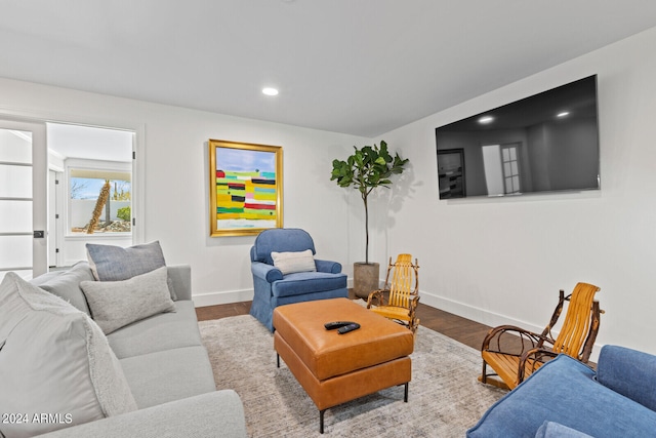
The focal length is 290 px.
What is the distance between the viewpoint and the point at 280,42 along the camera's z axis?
2.31m

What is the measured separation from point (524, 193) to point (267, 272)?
8.67 feet

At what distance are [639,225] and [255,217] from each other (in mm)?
3917

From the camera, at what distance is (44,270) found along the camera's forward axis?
3.19m

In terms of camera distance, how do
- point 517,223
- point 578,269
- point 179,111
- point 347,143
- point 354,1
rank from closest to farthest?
point 354,1, point 578,269, point 517,223, point 179,111, point 347,143

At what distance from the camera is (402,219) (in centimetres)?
449

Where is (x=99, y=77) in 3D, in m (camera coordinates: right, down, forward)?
(-2.28, -1.41, 2.93)

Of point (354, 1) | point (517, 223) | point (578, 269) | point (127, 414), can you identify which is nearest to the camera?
point (127, 414)

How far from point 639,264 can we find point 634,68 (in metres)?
1.49

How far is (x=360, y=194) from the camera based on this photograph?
4.99 m

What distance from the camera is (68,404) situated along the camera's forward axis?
73 centimetres

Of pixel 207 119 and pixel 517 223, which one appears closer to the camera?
pixel 517 223

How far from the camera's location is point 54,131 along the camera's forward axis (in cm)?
469

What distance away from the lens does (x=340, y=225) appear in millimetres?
4852

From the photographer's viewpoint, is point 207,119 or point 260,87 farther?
point 207,119

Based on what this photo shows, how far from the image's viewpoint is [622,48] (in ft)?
7.53

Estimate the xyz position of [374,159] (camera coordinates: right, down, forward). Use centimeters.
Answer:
(68, -87, 429)

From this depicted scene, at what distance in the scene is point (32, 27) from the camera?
2141 mm

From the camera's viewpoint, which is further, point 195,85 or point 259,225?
point 259,225

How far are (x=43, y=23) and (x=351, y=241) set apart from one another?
415 centimetres

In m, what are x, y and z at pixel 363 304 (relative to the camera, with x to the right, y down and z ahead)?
(0.46, 1.12, 3.86)

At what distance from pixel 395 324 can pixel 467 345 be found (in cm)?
122

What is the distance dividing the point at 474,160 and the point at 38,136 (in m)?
4.74
